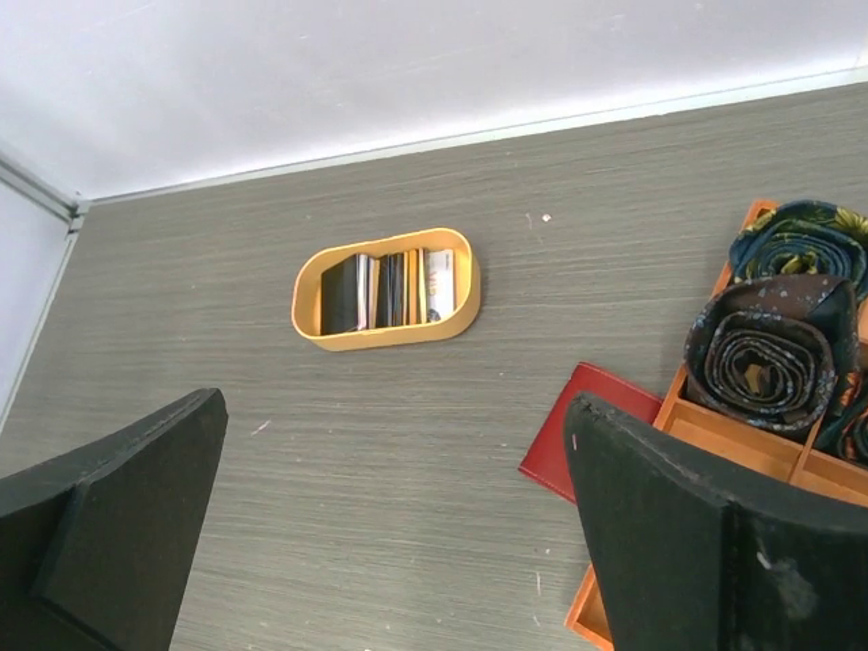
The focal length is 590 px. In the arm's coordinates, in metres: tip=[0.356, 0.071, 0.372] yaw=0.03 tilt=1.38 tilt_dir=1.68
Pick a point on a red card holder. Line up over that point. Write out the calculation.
Red card holder: pixel (545, 461)
Going straight down, the gripper lands at: (583, 560)
Offset right in the picture ~ -0.016 m
Offset up in the picture ~ 0.072 m
Picture right, in the arm's axes = (cos(yaw), sin(yaw)) = (cos(0.03), sin(0.03)) = (1.000, 0.030)
Picture up, in the arm's axes = (-sin(yaw), cos(yaw)) = (-0.030, 1.000)
Move = offset right * picture right + offset up * picture up = -0.016 * (1.000, 0.030) + 0.072 * (-0.030, 1.000) = (-0.018, 0.072) m
Target = tip + move = (0.356, 0.071) + (-0.018, 0.072) = (0.338, 0.143) m
Length of the move = sqrt((-0.018)**2 + 0.072**2) = 0.074 m
Lined up already (within 0.02 m)? 0.074 >= 0.02, so no
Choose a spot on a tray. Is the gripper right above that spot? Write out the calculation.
Tray: pixel (438, 238)
Going straight down, the gripper lands at: (583, 560)
Offset right in the picture ~ -0.088 m
Offset up in the picture ~ 0.294 m
Picture right, in the arm's axes = (cos(yaw), sin(yaw)) = (cos(0.03), sin(0.03)) = (1.000, 0.030)
Picture up, in the arm's axes = (-sin(yaw), cos(yaw)) = (-0.030, 1.000)
Move = offset right * picture right + offset up * picture up = -0.088 * (1.000, 0.030) + 0.294 * (-0.030, 1.000) = (-0.097, 0.291) m
Target = tip + move = (0.356, 0.071) + (-0.097, 0.291) = (0.259, 0.362) m
Length of the move = sqrt((-0.097)**2 + 0.291**2) = 0.307 m
Lined up (within 0.02 m)? 0.307 >= 0.02, so no
